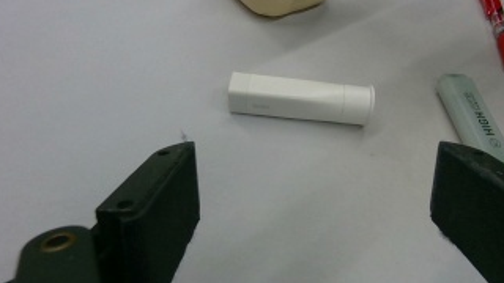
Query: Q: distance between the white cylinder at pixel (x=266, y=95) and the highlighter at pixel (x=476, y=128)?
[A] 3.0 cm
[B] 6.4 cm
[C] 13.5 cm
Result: [C] 13.5 cm
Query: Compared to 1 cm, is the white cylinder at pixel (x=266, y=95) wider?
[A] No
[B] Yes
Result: [B] Yes
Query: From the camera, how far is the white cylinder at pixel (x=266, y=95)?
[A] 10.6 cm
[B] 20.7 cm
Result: [B] 20.7 cm
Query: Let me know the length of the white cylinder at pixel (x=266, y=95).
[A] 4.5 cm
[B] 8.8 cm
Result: [B] 8.8 cm
